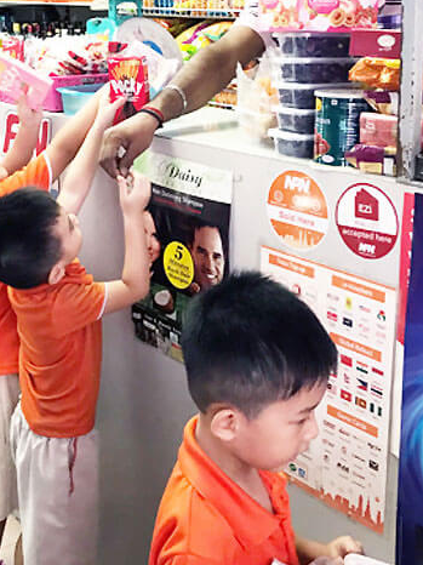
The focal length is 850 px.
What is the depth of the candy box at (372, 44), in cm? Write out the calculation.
Endpoints: (349, 42), (401, 45)
Real size ~ 8.3 cm
Size in the image = sqrt((401 - 349)**2 + (45 - 42)**2) = 52 px
Depth = focal length * real size / size in the image = 850 * 8.3 / 52 = 135.7 cm
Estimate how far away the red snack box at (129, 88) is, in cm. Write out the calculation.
Endpoints: (116, 56), (121, 121)
Real size ~ 14.9 cm
Size in the image = sqrt((121 - 116)**2 + (121 - 56)**2) = 65 px
Depth = focal length * real size / size in the image = 850 * 14.9 / 65 = 194.8 cm
